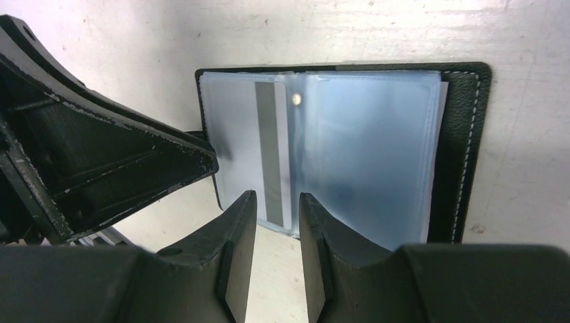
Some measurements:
**What distance separates the surface at (167, 48) from the camera?**
Close to 8.0 inches.

**Report the depth value at the surface at (17, 87).**
About 4.7 inches.

**From where this photo was taken, how far away is the surface at (99, 61)?**
I'd estimate 10.7 inches.

**From the surface at (28, 188), how far is the surface at (46, 38)?**
Around 12.1 inches.

**how much behind the surface at (15, 35) is the surface at (72, 28)**
I'd say 5.9 inches.

**Which would the camera see as farther away: the surface at (46, 38) or the surface at (28, 188)?**
The more distant is the surface at (46, 38).

